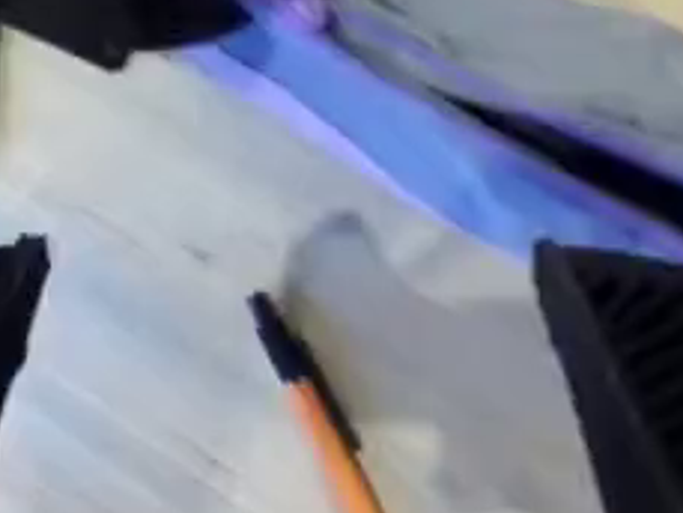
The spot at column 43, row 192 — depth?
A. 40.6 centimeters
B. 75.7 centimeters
A.
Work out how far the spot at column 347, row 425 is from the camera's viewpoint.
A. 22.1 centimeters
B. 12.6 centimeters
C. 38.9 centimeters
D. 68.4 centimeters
C.
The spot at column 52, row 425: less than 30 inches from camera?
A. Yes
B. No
A.
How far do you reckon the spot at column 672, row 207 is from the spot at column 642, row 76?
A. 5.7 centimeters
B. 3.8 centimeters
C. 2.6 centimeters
B.
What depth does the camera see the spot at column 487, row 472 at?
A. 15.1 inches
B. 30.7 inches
A.
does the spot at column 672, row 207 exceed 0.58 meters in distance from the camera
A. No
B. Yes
A.
